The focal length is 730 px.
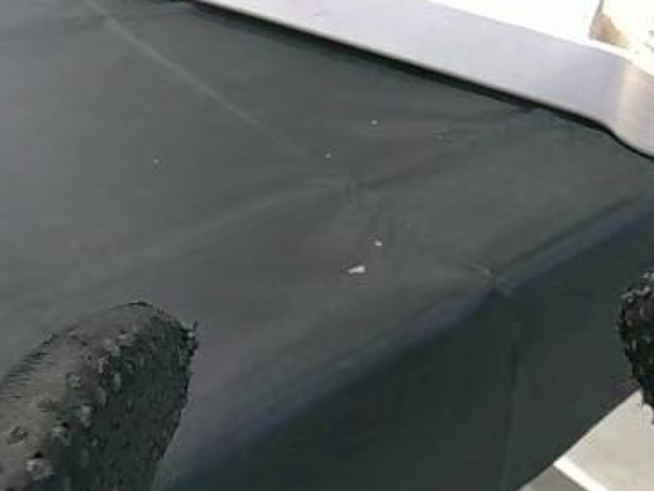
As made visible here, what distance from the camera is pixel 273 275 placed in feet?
0.814

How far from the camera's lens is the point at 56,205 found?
267mm

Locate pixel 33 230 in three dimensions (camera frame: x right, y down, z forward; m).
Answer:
(-0.100, -0.005, 0.254)

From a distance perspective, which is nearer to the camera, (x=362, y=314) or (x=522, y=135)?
(x=362, y=314)

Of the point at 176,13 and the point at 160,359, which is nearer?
the point at 160,359

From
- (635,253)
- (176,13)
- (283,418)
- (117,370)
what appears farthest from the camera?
(176,13)

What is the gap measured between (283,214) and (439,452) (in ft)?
0.342

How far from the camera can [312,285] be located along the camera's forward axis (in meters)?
0.245

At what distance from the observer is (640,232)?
31.0 centimetres

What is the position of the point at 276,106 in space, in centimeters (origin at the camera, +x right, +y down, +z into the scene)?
(-2.3, -6.5, 34.9)

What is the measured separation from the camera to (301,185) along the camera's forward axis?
0.297 meters

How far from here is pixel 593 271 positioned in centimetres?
29.6

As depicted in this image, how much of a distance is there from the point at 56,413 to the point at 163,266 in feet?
0.598

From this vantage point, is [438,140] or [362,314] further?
[438,140]

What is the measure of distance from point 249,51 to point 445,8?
0.343 feet

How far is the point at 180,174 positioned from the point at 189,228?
0.036 meters

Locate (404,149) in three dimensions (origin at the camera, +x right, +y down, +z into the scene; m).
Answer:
(0.035, -0.043, 0.329)

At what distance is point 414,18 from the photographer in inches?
15.21

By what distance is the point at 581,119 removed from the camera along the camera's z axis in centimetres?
37.2

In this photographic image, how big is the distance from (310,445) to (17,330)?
0.299 ft

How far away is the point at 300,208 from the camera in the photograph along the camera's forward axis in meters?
0.283

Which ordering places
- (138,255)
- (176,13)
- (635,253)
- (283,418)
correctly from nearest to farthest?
(283,418), (138,255), (635,253), (176,13)

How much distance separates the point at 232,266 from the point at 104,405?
178 millimetres
